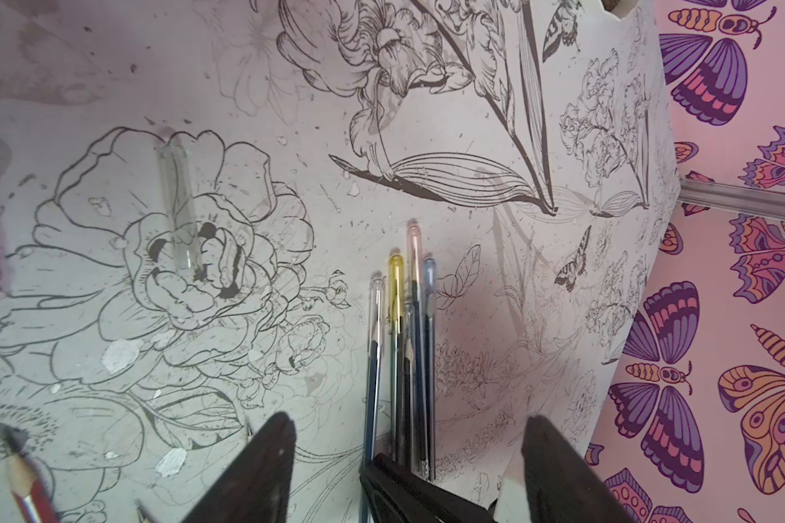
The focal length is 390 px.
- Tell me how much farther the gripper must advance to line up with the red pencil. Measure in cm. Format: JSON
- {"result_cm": 1.8}
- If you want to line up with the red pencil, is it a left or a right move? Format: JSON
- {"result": "left"}
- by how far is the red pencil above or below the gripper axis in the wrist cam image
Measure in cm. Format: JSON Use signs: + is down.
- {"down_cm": 5.1}
